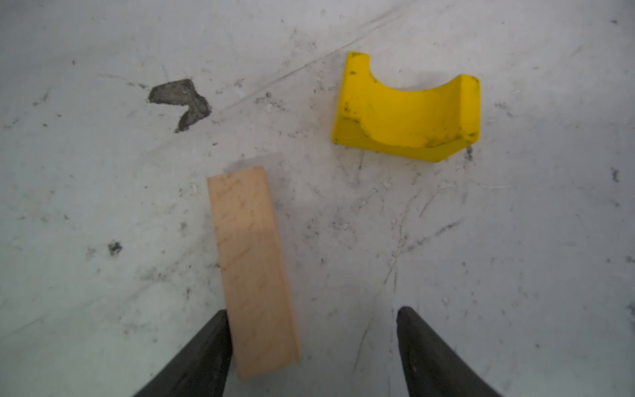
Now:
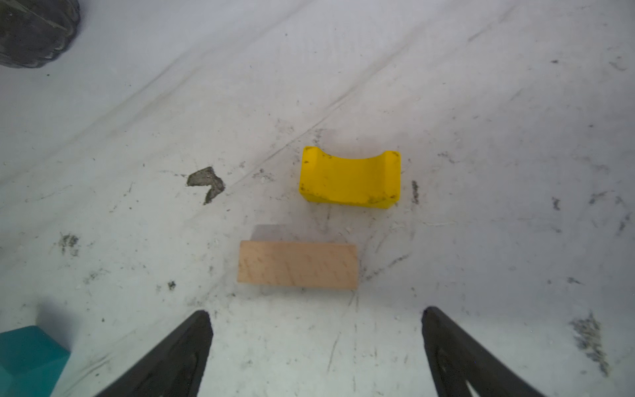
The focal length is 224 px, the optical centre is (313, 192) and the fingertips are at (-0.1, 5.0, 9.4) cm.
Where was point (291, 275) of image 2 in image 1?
[308, 240]
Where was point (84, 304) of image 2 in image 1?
out of view
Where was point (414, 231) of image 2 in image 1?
[466, 193]
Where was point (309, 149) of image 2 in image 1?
[355, 57]
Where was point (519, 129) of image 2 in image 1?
[580, 88]
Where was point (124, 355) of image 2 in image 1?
[22, 357]
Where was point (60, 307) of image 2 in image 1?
out of view
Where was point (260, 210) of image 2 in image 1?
[264, 148]
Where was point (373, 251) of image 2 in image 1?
[417, 215]
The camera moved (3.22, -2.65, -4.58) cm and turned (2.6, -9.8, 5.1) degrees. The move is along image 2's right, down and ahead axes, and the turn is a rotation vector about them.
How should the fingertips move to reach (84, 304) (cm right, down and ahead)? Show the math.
In image 1: out of view, so can't triangulate
Depth: about 16.5 cm
Right of the camera: about -17.0 cm
Down from the camera: about 7.8 cm
From the fingertips = (right, down, depth) - fingertips = (-17.0, 7.8, 16.5) - (-0.1, 5.0, 9.4) = (-16.9, 2.8, 7.1) cm
Between the fingers? no
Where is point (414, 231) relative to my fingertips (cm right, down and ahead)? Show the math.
In image 1: (466, 193)
Lens distortion: small
Corrected for the turn = (466, 193) rotated by (-2.6, 9.8, -5.1) degrees = (530, 187)
Disparity in x = 530 - 414 = 116 px
Pixels from centre = 530 - 313 = 217 px
Depth = (focal length * move right - pixels from centre * move ahead) / disparity = (224 * 3.22 - 217 * (-4.58)) / 116 = (721.28 - (-993.86)) / 116 = 1715.14 / 116 = 14.8 cm
Right of the camera: about 6.7 cm
Down from the camera: about 2.4 cm
From the fingertips = (right, down, depth) - fingertips = (6.7, 2.4, 14.8) - (-0.1, 5.0, 9.4) = (6.8, -2.6, 5.4) cm
Between the fingers? no
